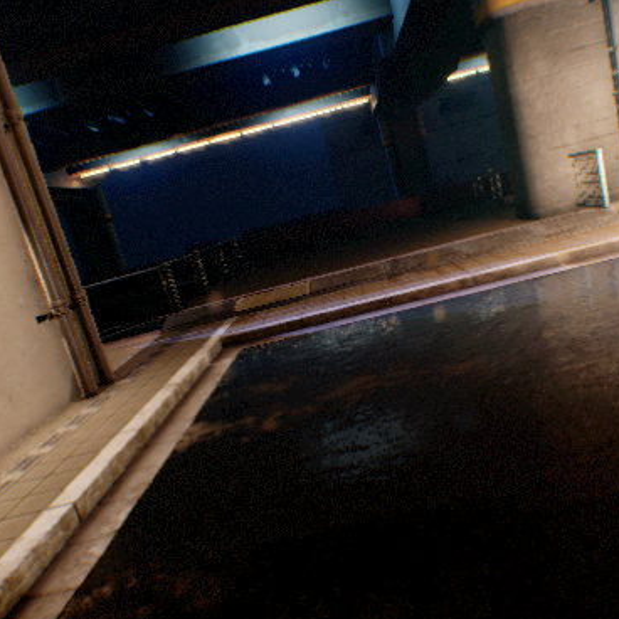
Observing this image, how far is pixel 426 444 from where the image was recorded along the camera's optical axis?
412cm

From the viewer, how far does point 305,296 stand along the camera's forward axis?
1100 cm

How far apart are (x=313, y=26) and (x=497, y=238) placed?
13672mm

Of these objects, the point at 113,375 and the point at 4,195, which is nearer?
the point at 4,195

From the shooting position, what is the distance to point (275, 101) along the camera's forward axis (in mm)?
31668

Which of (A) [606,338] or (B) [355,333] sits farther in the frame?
(B) [355,333]

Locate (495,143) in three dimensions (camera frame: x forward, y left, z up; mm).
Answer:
(51088, -18148, 16083)

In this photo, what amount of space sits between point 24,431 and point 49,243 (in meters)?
2.87

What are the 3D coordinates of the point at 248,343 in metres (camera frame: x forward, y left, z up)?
(9.20, 1.01, -0.58)

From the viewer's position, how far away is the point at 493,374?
510 centimetres

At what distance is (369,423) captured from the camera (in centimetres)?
481

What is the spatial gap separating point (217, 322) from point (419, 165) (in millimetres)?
33943

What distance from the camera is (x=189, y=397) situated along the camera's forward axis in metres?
7.04

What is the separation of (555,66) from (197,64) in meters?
14.2

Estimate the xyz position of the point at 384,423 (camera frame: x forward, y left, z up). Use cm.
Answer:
(472, -67, -100)

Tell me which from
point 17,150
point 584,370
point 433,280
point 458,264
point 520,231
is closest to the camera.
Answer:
point 584,370

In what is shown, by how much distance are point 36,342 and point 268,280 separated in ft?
25.0

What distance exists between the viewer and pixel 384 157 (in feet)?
172

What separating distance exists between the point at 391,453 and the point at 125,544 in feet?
6.70

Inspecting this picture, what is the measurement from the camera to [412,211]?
21212 millimetres

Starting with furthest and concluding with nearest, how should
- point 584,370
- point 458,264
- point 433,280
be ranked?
1. point 458,264
2. point 433,280
3. point 584,370

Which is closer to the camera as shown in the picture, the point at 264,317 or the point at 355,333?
the point at 355,333

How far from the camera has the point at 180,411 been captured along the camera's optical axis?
21.6 feet
